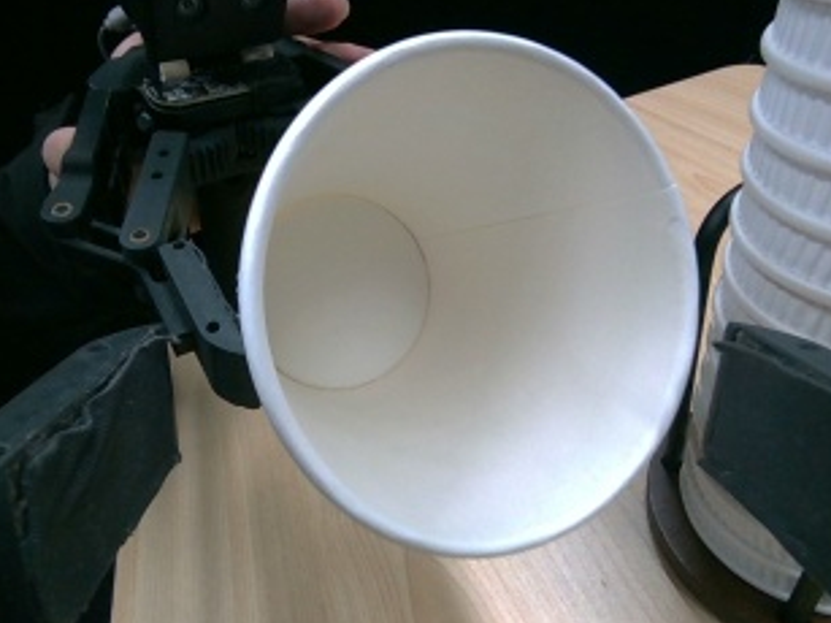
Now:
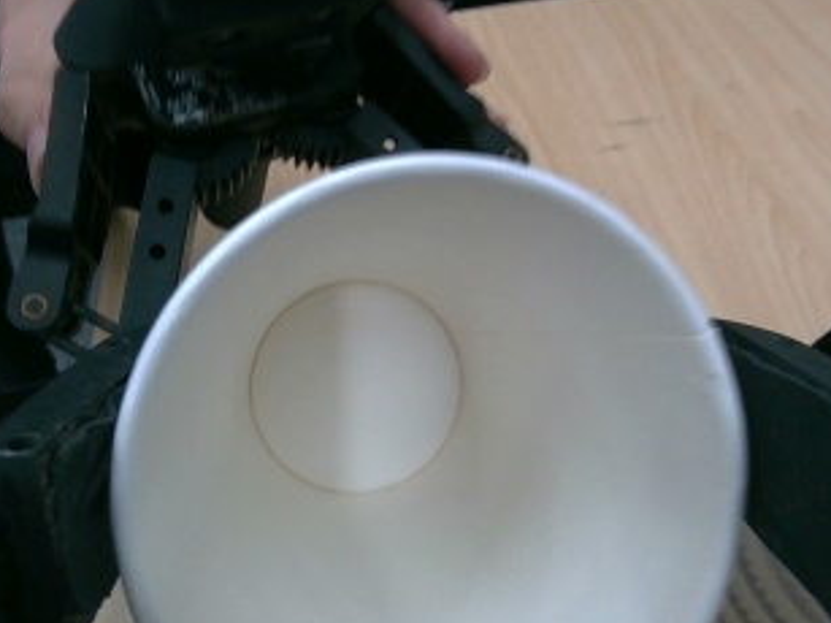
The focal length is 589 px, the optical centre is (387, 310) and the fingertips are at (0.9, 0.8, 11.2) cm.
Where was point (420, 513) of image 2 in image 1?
[409, 392]
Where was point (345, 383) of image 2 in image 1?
[332, 296]
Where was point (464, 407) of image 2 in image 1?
[432, 305]
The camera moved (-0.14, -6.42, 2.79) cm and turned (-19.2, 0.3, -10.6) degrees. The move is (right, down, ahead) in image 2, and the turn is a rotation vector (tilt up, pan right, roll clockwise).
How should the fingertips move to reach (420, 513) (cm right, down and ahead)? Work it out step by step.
Match in image 1: (409, 392)
Lens distortion: small
With the camera's turn undone = (409, 392) rotated by (19.2, -0.3, 10.6) degrees = (409, 196)
Disparity in y = 196 - 513 = -317 px
Pixels from centre = 196 - 310 = -114 px
Depth = (focal length · move down - pixels from centre · move ahead) / disparity = (589 · (-6.42) - (-114) · 2.79) / (-317) = (-3781.38 - (-318.06)) / (-317) = -3463.32 / (-317) = 10.9 cm
Right of the camera = (x - centre x) · depth / focal length = (420 - 387) · 10.9 / 589 = 0.6 cm
Down from the camera = (y - centre y) · depth / focal length = (513 - 310) · 10.9 / 589 = 3.8 cm
Offset = (right, down, depth) - fingertips = (0.6, 3.8, 10.9) - (0.9, 0.8, 11.2) = (-0.3, 3.0, -0.3) cm
Is that point where the fingertips would close? no
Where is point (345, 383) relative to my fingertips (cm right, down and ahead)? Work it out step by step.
Match in image 1: (332, 296)
Lens distortion: small
With the camera's turn undone = (332, 296) rotated by (19.2, -0.3, 10.6) degrees = (348, 79)
Disparity in y = 79 - 383 = -304 px
Pixels from centre = 79 - 310 = -231 px
Depth = (focal length · move down - pixels from centre · move ahead) / disparity = (589 · (-6.42) - (-231) · 2.79) / (-304) = (-3781.38 - (-644.49)) / (-304) = -3136.89 / (-304) = 10.3 cm
Right of the camera = (x - centre x) · depth / focal length = (345 - 387) · 10.3 / 589 = -0.7 cm
Down from the camera = (y - centre y) · depth / focal length = (383 - 310) · 10.3 / 589 = 1.3 cm
Offset = (right, down, depth) - fingertips = (-0.7, 1.3, 10.3) - (0.9, 0.8, 11.2) = (-1.6, 0.5, -0.9) cm
Is that point where the fingertips would close? yes
